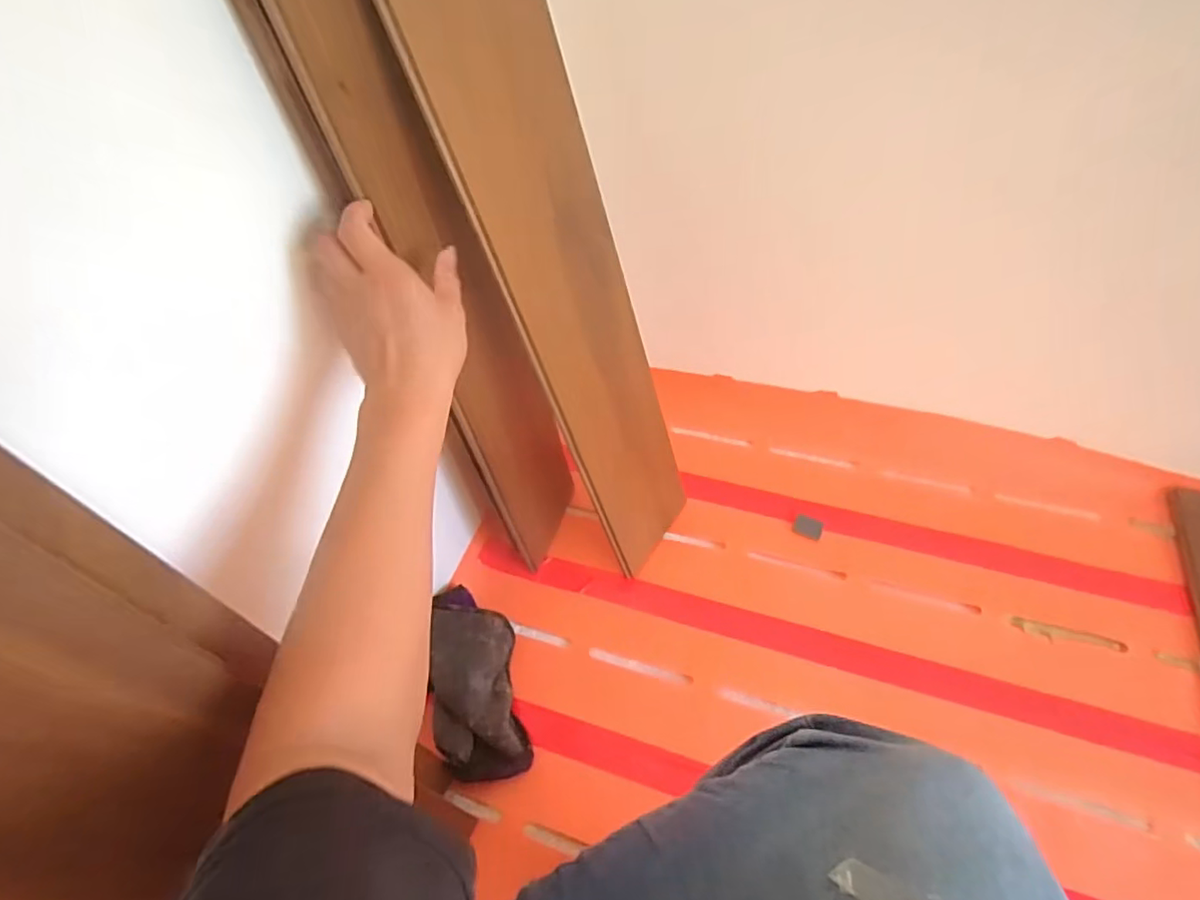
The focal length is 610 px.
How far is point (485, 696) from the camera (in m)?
0.726
